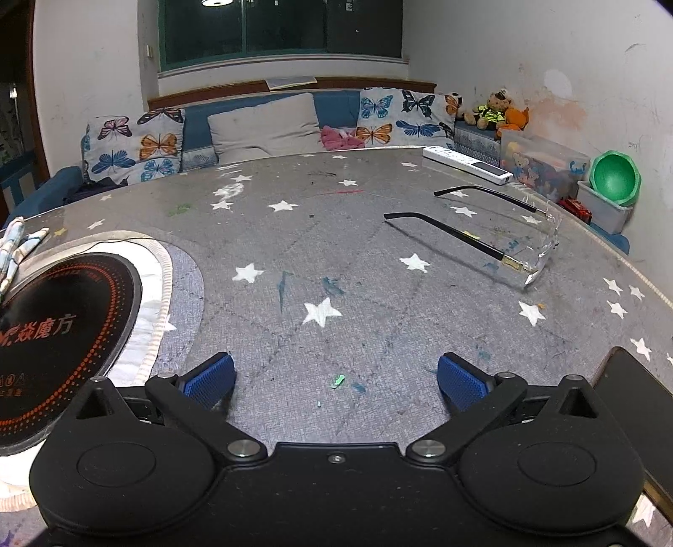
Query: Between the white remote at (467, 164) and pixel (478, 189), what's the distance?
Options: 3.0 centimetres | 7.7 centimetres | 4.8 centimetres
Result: 7.7 centimetres
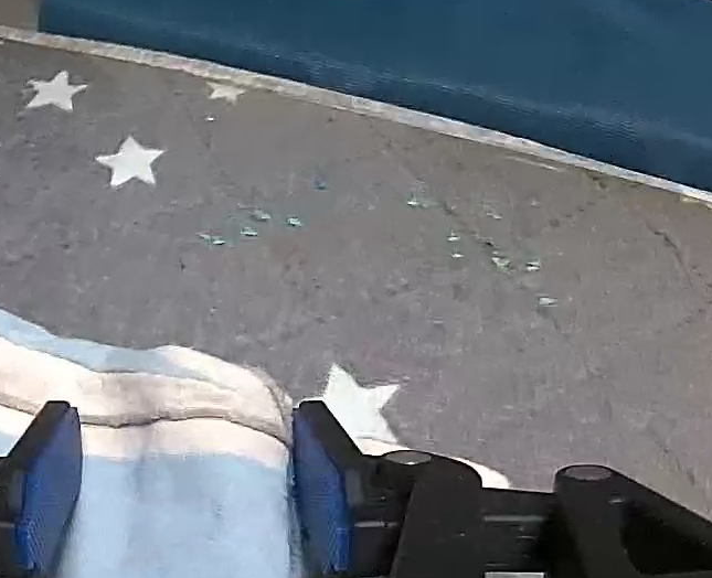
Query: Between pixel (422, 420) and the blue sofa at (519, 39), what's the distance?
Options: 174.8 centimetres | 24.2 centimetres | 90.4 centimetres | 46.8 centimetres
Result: 90.4 centimetres
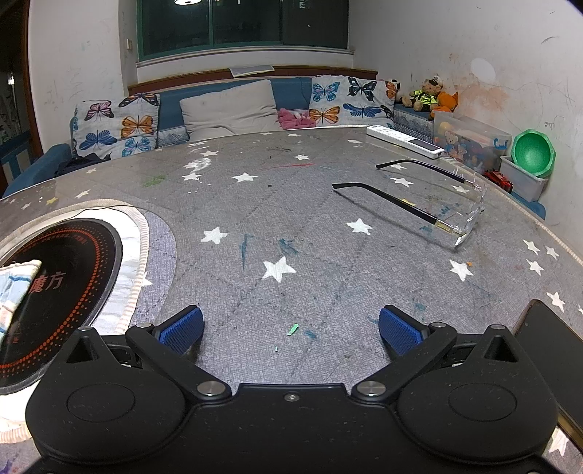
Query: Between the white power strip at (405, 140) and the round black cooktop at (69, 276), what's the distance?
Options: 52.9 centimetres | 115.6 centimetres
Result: 52.9 centimetres
